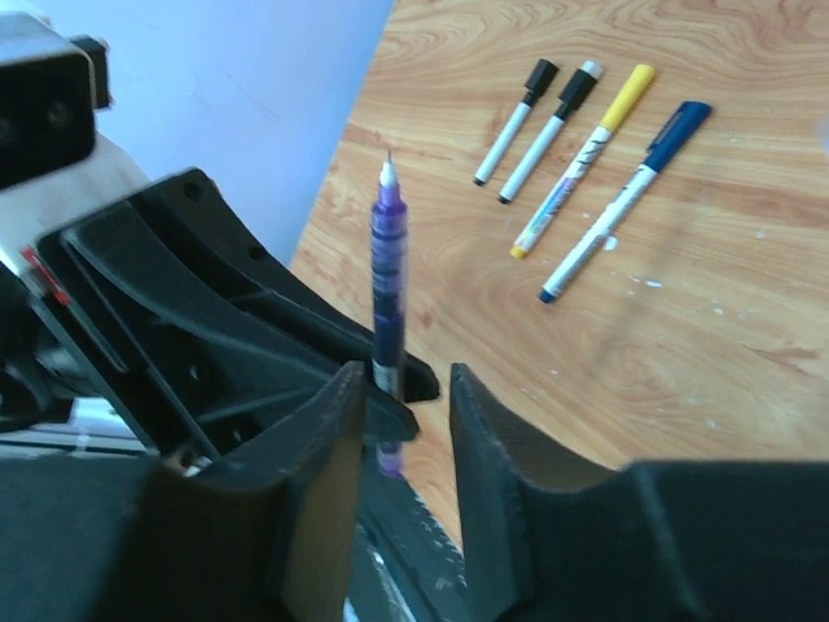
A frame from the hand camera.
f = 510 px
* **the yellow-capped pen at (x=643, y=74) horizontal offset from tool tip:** 14.7 centimeters right
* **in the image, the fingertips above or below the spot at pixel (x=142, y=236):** below
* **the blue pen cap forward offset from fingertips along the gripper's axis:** 17.4 centimeters
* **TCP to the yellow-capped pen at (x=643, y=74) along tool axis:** 22.3 centimeters
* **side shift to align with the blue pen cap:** 15.9 centimeters right
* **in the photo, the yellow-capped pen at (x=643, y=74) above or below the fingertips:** above
